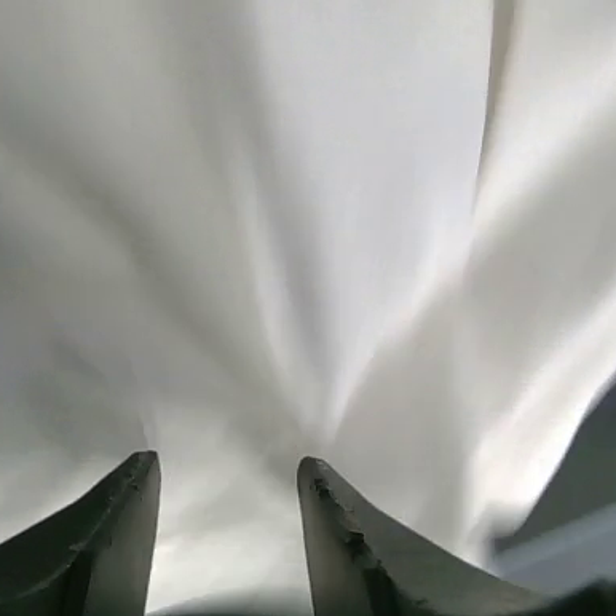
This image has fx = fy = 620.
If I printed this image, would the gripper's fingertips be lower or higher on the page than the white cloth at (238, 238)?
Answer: Lower.
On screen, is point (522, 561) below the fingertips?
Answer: Yes.
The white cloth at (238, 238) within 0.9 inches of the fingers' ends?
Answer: No.
